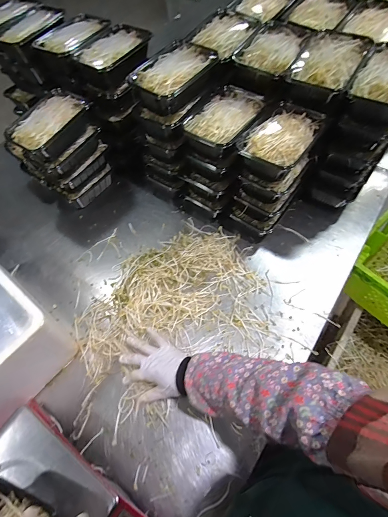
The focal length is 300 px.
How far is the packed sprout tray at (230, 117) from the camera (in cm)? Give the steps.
Opposite edges: (246, 90), (195, 149)
Physical size ≈ 16.7 cm
Size in pixels = √((246 − 195)² + (149 − 90)²) = 78 px
Depth = focal length × physical size / size in pixels = 300 × 16.7 / 78 = 64.2 cm
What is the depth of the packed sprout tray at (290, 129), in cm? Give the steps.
Opposite edges: (310, 109), (248, 171)
Physical size ≈ 17.7 cm
Size in pixels = √((310 − 248)² + (171 − 109)²) = 88 px
Depth = focal length × physical size / size in pixels = 300 × 17.7 / 88 = 60.3 cm
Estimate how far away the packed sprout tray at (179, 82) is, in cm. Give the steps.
Opposite edges: (141, 103), (210, 49)
Physical size ≈ 18.7 cm
Size in pixels = √((210 − 141)² + (103 − 49)²) = 88 px
Depth = focal length × physical size / size in pixels = 300 × 18.7 / 88 = 63.8 cm
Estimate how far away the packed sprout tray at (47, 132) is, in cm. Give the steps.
Opposite edges: (18, 157), (84, 99)
Physical size ≈ 20.4 cm
Size in pixels = √((84 − 18)² + (157 − 99)²) = 88 px
Depth = focal length × physical size / size in pixels = 300 × 20.4 / 88 = 69.5 cm
